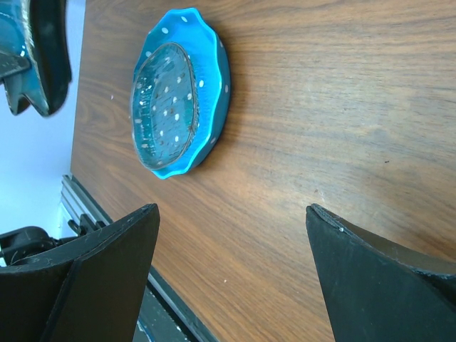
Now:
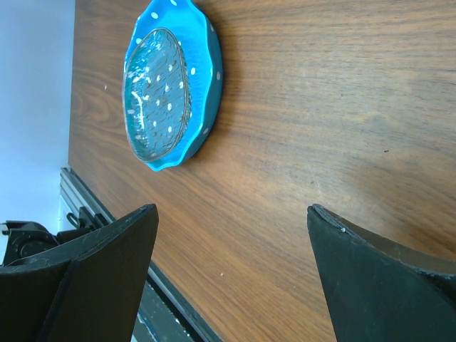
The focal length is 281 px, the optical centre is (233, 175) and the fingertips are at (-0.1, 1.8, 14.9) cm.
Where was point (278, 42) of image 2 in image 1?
[284, 58]
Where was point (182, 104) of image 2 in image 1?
[190, 114]
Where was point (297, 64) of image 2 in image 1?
[302, 79]
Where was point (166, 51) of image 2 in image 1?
[175, 64]
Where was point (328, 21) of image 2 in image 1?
[332, 41]
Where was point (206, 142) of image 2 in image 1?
[213, 151]
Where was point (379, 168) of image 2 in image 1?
[380, 178]
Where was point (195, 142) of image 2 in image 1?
[202, 152]
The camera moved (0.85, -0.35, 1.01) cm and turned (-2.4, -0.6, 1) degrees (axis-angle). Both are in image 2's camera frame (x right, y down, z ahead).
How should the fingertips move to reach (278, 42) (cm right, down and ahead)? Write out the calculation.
In image 1: (284, 58)
Lens distortion: small
With the camera's turn undone = (284, 58) rotated by (2.4, 0.6, -1) degrees = (286, 43)
Shift in x = 286 - 278 = 8 px, too small to triangulate
Depth by eye ≈ 22.8 cm
Right of the camera = (x - centre x) * depth / focal length = (278 - 233) * 22.8 / 281 = 3.7 cm
Down from the camera = (y - centre y) * depth / focal length = (42 - 175) * 22.8 / 281 = -10.8 cm
From the fingertips = (right, down, depth) - fingertips = (3.7, -10.8, 22.8) - (-0.1, 1.8, 14.9) = (3.8, -12.6, 7.9) cm
Between the fingers? no
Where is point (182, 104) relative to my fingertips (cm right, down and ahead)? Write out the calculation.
In image 1: (190, 114)
Lens distortion: small
With the camera's turn undone = (190, 114) rotated by (2.4, 0.6, -1) degrees = (191, 102)
Shift in x = 191 - 182 = 9 px, too small to triangulate
Depth by eye ≈ 31.1 cm
Right of the camera = (x - centre x) * depth / focal length = (182 - 233) * 31.1 / 281 = -5.6 cm
Down from the camera = (y - centre y) * depth / focal length = (104 - 175) * 31.1 / 281 = -7.9 cm
From the fingertips = (right, down, depth) - fingertips = (-5.6, -7.9, 31.1) - (-0.1, 1.8, 14.9) = (-5.5, -9.7, 16.2) cm
Between the fingers? no
